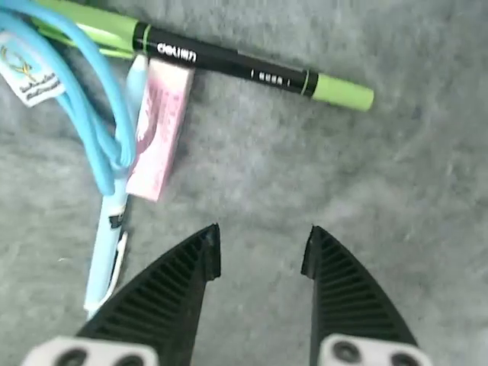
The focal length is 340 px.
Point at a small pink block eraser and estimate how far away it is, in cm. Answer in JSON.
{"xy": [158, 126], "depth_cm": 16.2}
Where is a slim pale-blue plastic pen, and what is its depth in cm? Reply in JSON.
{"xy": [107, 244], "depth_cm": 19.1}
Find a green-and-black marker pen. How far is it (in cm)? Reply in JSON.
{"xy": [229, 62], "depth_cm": 15.4}
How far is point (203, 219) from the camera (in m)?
0.190
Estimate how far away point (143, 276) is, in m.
0.100
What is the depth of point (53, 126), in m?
0.175
